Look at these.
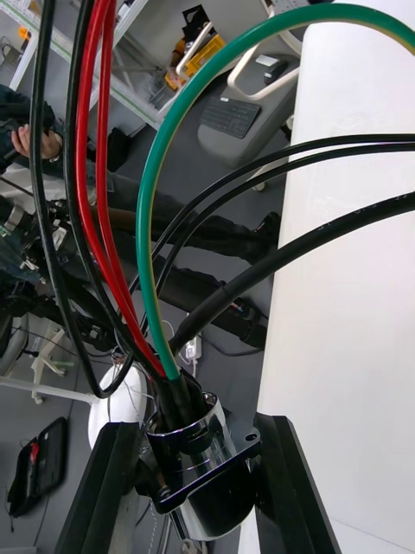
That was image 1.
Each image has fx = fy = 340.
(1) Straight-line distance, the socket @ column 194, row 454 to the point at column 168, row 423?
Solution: 1.0 cm
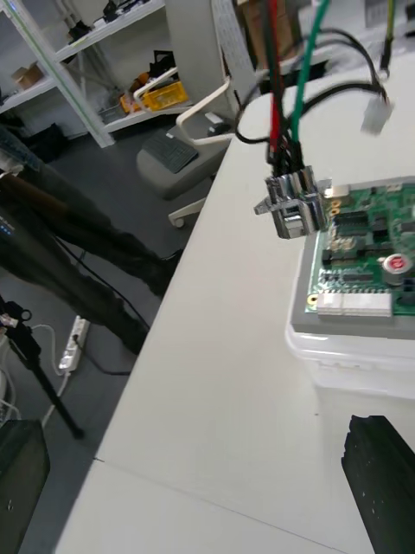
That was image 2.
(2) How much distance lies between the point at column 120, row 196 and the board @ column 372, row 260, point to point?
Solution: 243.2 cm
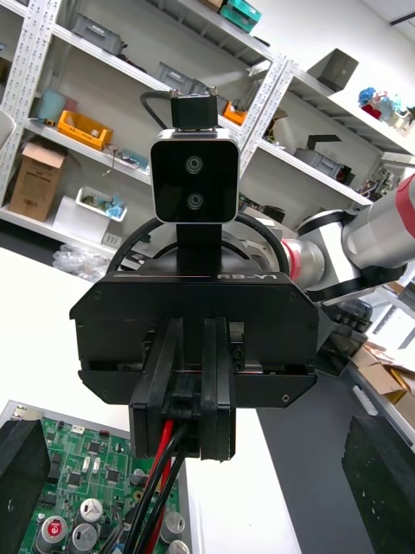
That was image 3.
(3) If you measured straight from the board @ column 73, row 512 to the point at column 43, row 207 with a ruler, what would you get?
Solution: 234.3 cm
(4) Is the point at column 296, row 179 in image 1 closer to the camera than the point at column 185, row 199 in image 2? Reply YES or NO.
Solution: YES
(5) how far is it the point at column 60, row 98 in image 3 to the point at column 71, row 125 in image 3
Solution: 18.1 cm
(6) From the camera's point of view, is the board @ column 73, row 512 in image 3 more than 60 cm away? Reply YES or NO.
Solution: NO
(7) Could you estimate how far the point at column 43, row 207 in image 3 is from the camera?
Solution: 229.4 cm
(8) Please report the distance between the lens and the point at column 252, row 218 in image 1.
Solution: 178.2 cm
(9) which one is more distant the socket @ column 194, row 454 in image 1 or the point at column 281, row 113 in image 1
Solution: The point at column 281, row 113 in image 1
